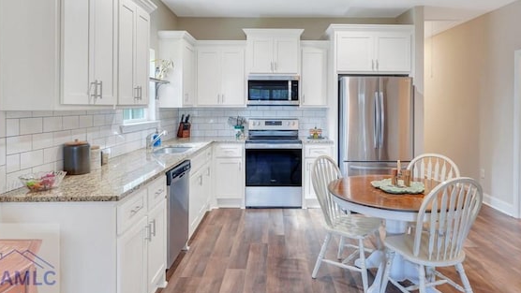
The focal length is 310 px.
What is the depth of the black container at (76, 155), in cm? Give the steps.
Edges: (76, 140), (76, 175)
Actual size ≈ 24.7 cm
Apparent size = 175 - 140 = 35 px
Distance from the camera = focal length × actual size / apparent size = 310 × 24.7 / 35 = 218.8 cm
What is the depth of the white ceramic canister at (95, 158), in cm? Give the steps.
Edges: (95, 145), (95, 170)
Actual size ≈ 20.0 cm
Apparent size = 170 - 145 = 25 px
Distance from the camera = focal length × actual size / apparent size = 310 × 20.0 / 25 = 248.0 cm
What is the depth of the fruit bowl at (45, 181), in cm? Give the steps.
Edges: (20, 181), (66, 174)
Actual size ≈ 27.0 cm
Apparent size = √((66 - 20)² + (181 - 174)²) = 47 px
Distance from the camera = focal length × actual size / apparent size = 310 × 27.0 / 47 = 178.1 cm
